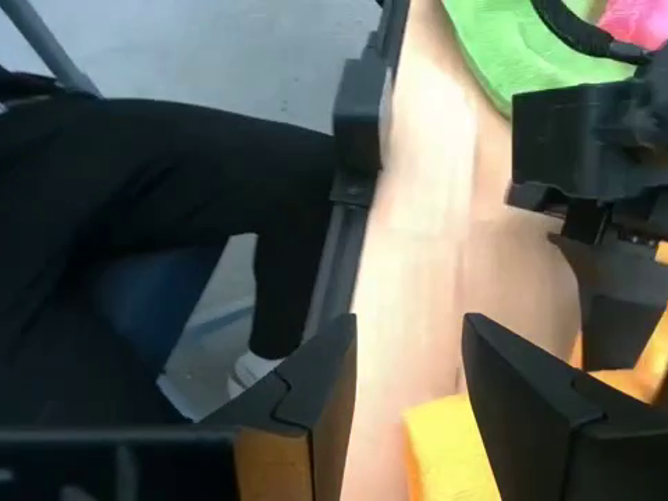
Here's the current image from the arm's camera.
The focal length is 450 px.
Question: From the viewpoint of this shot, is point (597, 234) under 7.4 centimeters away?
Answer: No.

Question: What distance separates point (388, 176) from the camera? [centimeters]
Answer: Around 27.2 centimeters.

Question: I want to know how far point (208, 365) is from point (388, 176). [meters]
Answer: Straight line: 0.854 meters.

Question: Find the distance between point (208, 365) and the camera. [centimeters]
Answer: About 101.4 centimeters.

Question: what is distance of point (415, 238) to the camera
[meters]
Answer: Depth: 0.250 meters.

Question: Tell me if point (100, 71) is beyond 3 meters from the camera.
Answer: No.

